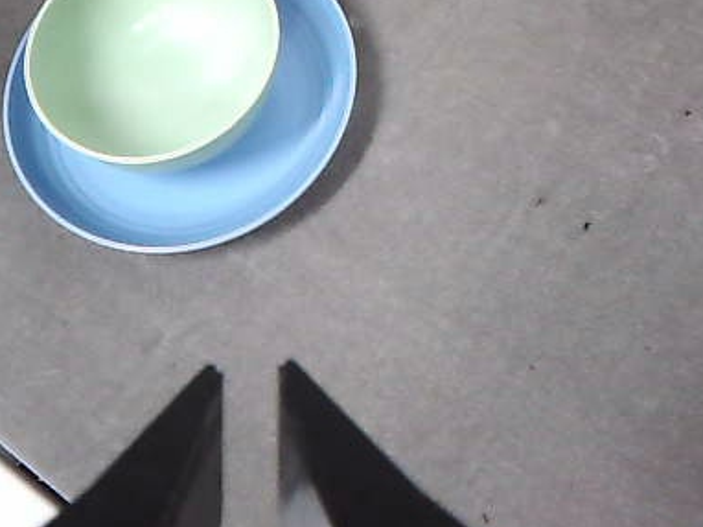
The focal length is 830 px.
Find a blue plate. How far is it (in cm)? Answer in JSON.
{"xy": [127, 209], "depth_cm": 45.8}
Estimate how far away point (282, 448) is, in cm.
10.9
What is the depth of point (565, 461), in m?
0.375
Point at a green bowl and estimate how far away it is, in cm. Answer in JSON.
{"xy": [151, 46], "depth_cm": 48.8}
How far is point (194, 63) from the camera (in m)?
0.481
